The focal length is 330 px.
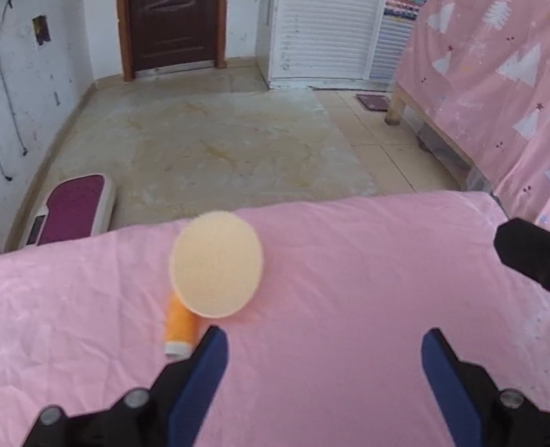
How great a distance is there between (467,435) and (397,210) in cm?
24.0

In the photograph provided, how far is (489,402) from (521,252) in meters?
0.053

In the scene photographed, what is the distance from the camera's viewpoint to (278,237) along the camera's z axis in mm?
261

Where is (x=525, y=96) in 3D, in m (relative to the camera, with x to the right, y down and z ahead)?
(1.016, -0.577, 1.001)

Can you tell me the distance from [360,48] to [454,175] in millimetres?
1317

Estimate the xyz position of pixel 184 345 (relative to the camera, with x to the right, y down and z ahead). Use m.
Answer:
(-0.057, 0.072, 0.184)

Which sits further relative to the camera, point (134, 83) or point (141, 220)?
point (134, 83)

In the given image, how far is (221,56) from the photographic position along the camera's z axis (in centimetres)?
255.9

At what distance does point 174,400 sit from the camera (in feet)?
0.241

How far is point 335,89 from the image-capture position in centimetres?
234.1

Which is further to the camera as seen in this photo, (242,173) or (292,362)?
(242,173)

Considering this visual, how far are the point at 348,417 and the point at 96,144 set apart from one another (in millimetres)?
2076

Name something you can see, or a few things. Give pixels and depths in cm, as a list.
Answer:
- orange spool (180, 328): 19.1 cm
- cream round disc (216, 265): 21.2 cm
- pink-covered tabletop (372, 248): 25.3 cm

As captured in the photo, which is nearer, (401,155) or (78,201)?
(78,201)

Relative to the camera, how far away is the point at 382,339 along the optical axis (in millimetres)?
200

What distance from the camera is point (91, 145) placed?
176.6 cm

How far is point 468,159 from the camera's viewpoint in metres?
1.338

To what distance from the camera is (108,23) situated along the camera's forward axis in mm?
2056
